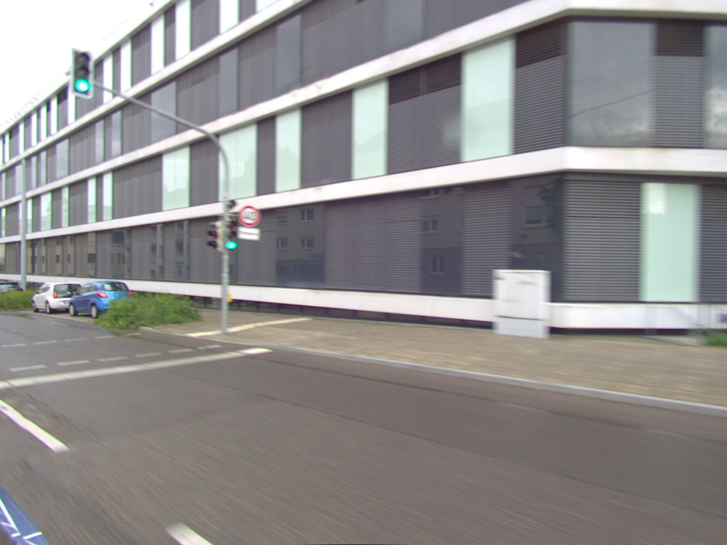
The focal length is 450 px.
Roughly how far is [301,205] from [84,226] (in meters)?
22.6

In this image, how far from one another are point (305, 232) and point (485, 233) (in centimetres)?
708

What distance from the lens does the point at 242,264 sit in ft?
62.9

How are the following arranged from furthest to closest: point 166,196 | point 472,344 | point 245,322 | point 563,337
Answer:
1. point 166,196
2. point 245,322
3. point 563,337
4. point 472,344

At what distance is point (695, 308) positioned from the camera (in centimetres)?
1082

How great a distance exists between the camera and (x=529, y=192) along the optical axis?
11370mm

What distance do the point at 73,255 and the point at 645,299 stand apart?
3523 cm

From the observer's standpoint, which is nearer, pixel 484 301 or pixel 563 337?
pixel 563 337

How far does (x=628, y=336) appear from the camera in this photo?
10.9 metres

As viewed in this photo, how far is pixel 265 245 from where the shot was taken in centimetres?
1819

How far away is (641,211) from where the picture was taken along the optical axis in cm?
1106

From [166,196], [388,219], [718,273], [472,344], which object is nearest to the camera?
[472,344]

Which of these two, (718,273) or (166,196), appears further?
(166,196)

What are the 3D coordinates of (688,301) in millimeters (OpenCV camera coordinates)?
(7895, 685, 11175)

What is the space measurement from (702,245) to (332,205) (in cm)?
1055

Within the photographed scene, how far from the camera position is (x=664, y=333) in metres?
11.2

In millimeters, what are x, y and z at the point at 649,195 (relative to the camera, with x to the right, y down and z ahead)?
(6882, -1795, 11035)

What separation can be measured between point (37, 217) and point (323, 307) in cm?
3569

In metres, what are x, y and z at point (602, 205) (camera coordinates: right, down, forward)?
(5.70, -1.55, 10.90)

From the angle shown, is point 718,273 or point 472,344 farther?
point 718,273

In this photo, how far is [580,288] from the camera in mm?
10830

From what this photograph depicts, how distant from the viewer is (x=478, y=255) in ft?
40.4

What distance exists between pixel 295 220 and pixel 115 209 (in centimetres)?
1692
